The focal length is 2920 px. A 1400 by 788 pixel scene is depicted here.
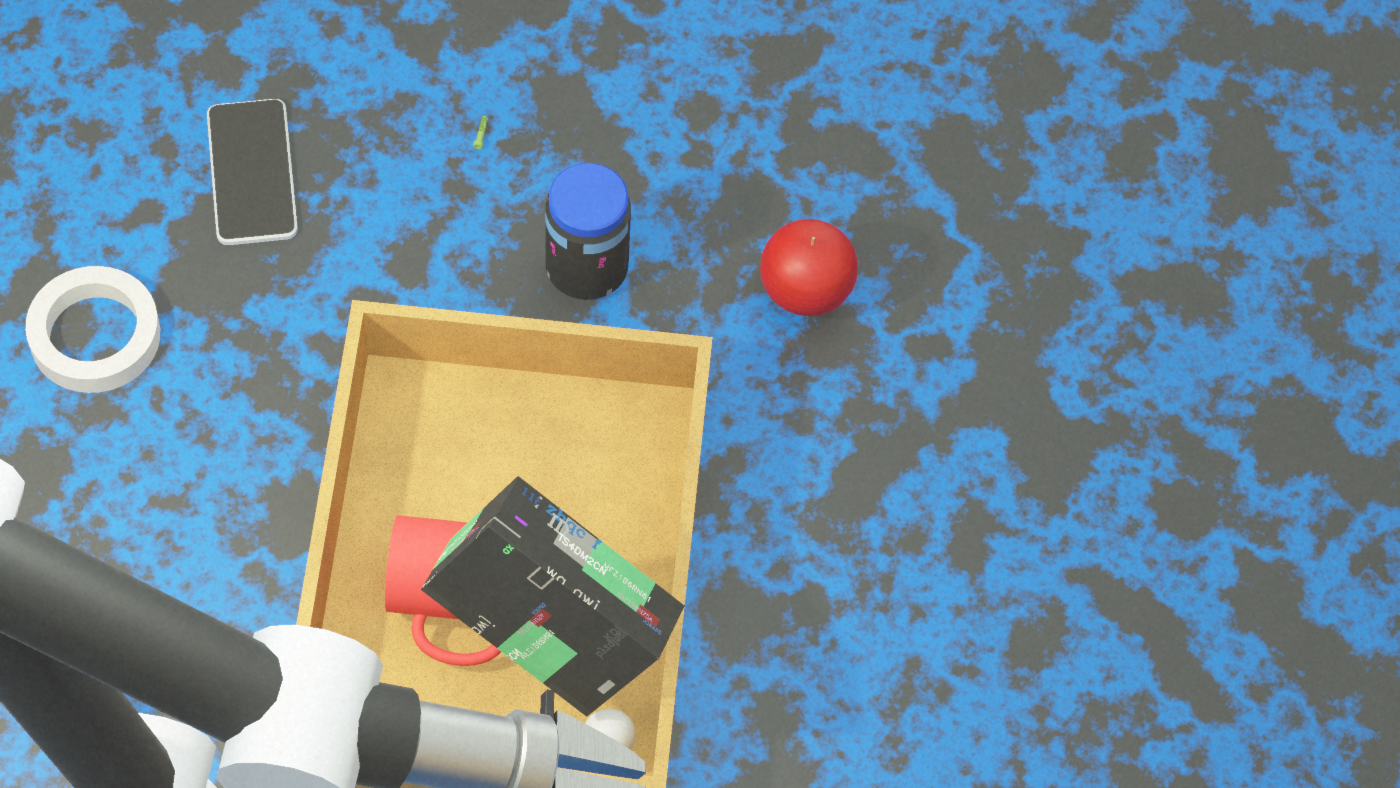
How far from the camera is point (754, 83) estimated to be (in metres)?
2.63

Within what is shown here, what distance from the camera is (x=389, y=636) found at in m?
2.36

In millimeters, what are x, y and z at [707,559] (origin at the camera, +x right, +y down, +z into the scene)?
(6, 136, 2407)

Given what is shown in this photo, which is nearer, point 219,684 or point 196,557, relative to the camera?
point 219,684

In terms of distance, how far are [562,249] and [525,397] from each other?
12.9 centimetres

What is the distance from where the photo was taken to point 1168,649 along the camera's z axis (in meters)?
2.39

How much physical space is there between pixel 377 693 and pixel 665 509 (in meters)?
0.57

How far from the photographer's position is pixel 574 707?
7.475 ft

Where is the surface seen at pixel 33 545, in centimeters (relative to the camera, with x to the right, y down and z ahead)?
(-41.2, 9.4, 180.5)

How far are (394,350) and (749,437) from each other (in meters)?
0.31

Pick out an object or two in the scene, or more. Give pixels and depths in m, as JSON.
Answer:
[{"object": "bolt", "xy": [480, 134], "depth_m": 2.584}]

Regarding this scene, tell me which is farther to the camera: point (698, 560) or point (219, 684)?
point (698, 560)

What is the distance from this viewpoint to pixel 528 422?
2456 mm

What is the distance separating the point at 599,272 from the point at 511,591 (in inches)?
14.34

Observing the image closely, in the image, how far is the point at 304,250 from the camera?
252.9 centimetres

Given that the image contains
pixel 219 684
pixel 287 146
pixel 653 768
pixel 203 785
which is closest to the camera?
pixel 219 684

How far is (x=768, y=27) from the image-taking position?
8.736ft

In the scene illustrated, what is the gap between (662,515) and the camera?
242.1 centimetres
